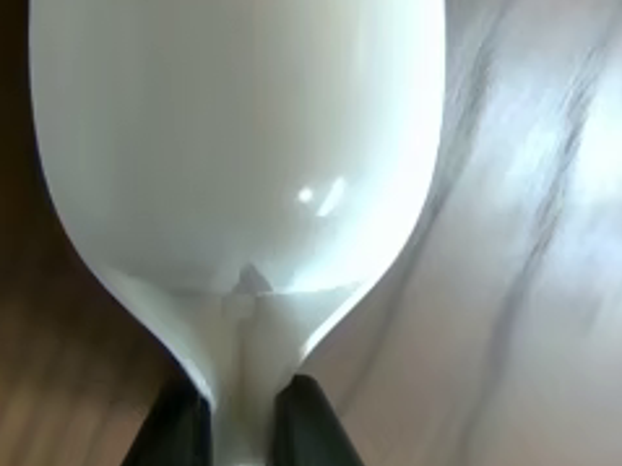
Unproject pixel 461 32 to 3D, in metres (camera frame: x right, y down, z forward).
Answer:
(0.014, -0.018, 0.078)

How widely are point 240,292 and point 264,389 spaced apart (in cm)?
1.2

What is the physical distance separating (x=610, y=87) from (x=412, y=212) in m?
0.022

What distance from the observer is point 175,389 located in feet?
0.302

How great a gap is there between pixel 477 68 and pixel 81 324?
1.99 inches

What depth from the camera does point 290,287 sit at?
8.4 cm

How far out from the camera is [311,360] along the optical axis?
0.100 metres

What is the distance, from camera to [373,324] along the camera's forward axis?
3.82 inches

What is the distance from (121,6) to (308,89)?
0.018 meters

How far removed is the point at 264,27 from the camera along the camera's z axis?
70mm

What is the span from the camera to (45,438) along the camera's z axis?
0.105 m

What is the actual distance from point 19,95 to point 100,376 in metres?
0.037

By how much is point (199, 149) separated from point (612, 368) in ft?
0.190

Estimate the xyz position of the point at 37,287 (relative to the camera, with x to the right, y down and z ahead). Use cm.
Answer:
(-3.0, 0.6, 9.1)

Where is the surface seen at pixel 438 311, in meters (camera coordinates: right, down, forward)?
(0.014, 0.008, 0.097)

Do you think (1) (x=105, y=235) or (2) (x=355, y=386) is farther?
(2) (x=355, y=386)

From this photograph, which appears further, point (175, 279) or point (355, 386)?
point (355, 386)

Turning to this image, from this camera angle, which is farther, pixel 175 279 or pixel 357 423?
pixel 357 423

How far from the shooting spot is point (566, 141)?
0.085 metres

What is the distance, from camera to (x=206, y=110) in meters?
0.074

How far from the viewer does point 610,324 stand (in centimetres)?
10.0
